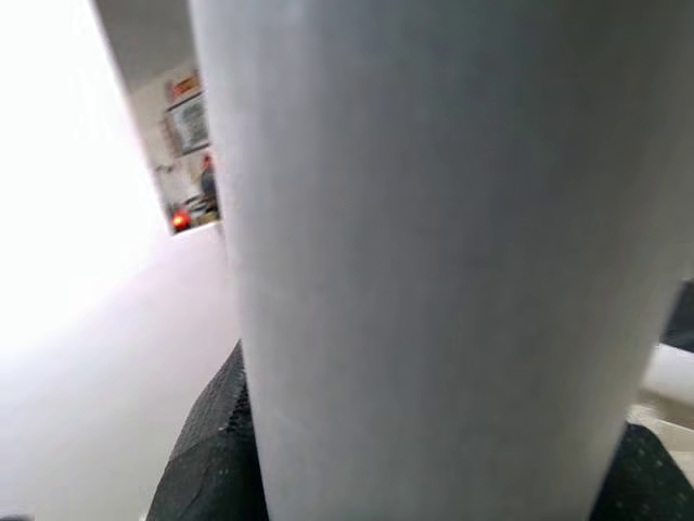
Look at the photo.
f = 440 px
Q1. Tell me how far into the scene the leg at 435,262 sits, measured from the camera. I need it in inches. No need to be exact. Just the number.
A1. 2

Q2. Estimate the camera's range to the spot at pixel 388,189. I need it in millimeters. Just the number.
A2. 43

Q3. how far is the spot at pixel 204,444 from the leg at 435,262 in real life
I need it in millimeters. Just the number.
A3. 42

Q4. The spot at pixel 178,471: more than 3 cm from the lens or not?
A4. Yes.

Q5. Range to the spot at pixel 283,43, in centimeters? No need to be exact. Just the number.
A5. 4

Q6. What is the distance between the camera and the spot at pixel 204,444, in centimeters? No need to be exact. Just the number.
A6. 6

